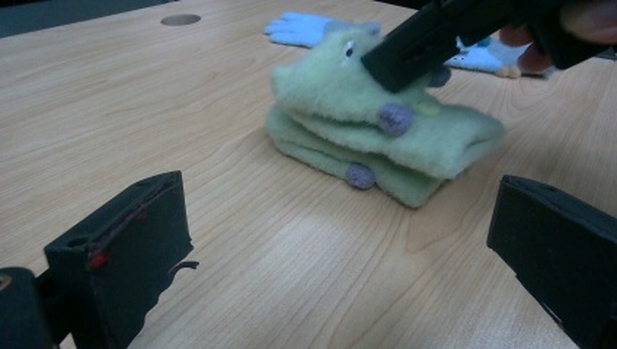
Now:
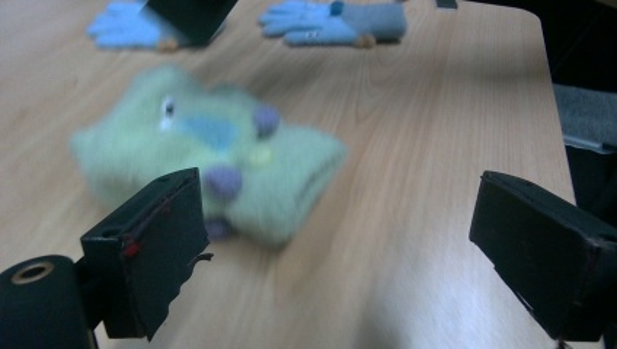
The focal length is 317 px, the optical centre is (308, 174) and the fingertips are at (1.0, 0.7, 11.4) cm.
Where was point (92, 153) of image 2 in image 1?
[288, 83]
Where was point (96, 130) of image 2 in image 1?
[293, 67]
